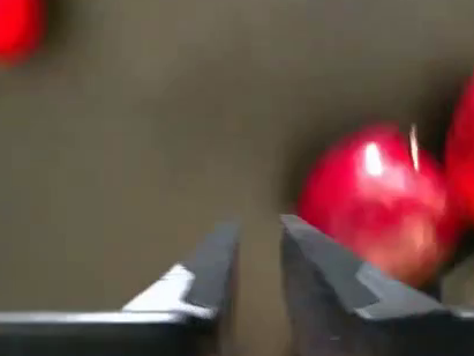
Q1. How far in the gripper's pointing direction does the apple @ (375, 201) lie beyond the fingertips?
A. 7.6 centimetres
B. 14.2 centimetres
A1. A

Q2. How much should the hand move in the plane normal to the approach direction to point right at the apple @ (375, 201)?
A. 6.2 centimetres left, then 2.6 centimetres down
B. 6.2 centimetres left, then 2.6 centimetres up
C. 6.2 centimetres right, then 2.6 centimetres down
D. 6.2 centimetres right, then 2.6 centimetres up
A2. C

